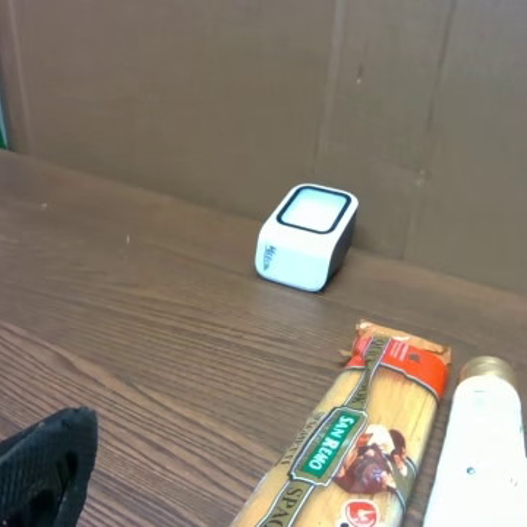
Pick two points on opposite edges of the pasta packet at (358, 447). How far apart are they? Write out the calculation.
Actual size ≈ 7.9 cm
Edge pixels: (309, 416), (413, 481)
Size in the image = sqrt((413 - 309)^2 + (481 - 416)^2) = 123 px
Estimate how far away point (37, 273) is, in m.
0.511
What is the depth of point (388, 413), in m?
0.328
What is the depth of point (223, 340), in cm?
43.9
